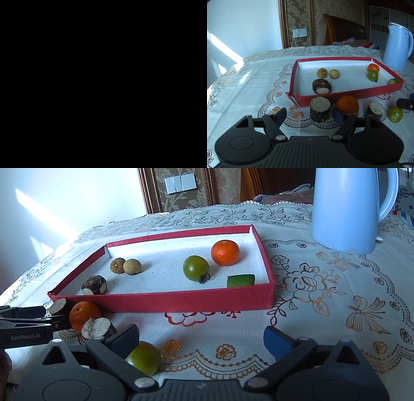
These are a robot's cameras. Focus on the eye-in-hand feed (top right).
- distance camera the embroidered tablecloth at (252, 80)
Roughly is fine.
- 29 cm
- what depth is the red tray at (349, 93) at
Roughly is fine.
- 17 cm
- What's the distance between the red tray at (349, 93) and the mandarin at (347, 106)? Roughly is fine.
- 3 cm
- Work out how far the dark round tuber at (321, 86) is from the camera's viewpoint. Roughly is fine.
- 20 cm
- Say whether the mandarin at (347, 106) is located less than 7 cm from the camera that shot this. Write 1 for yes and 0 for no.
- 0
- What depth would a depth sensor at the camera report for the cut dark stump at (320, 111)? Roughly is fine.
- 13 cm
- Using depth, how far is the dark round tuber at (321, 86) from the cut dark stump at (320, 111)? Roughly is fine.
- 8 cm
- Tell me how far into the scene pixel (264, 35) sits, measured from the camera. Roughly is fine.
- 70 cm
